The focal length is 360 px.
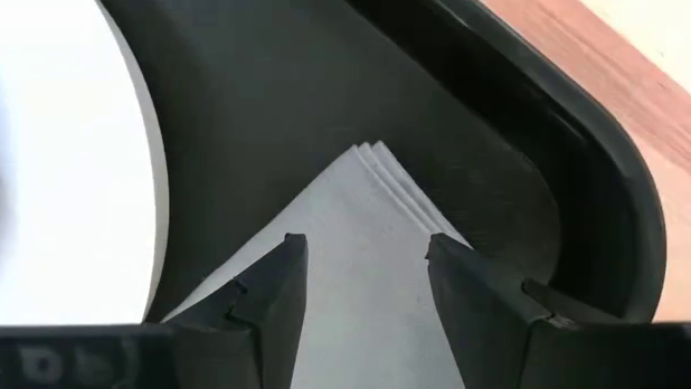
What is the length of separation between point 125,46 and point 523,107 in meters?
0.148

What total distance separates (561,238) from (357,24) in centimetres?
10.5

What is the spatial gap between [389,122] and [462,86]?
0.028 metres

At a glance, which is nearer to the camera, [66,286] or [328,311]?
[328,311]

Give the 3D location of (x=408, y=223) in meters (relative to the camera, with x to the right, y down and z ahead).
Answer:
(0.022, 0.010, 0.130)

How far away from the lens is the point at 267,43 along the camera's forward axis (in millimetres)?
141

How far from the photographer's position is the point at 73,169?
0.545ft

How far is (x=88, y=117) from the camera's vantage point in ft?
0.521

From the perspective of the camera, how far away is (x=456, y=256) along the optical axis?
89 mm

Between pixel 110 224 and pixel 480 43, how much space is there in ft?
0.554

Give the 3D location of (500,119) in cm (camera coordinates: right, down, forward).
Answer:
(5.2, -2.6, 12.3)

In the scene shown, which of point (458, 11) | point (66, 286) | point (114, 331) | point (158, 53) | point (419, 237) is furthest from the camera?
point (66, 286)

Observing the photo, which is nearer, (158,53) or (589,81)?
(589,81)

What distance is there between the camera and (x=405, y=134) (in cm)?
13.4

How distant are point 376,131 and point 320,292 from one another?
6.6 centimetres

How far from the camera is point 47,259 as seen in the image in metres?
0.177

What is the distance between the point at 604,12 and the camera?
0.386 feet

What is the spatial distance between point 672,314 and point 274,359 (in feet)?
0.459

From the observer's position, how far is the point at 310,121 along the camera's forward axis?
14.2 cm

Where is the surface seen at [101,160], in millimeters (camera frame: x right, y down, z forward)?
(-110, -15, 161)

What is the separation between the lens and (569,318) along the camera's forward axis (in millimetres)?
62

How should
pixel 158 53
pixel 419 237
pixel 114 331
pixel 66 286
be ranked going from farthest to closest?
pixel 66 286
pixel 158 53
pixel 419 237
pixel 114 331

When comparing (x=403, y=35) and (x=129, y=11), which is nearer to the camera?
(x=403, y=35)
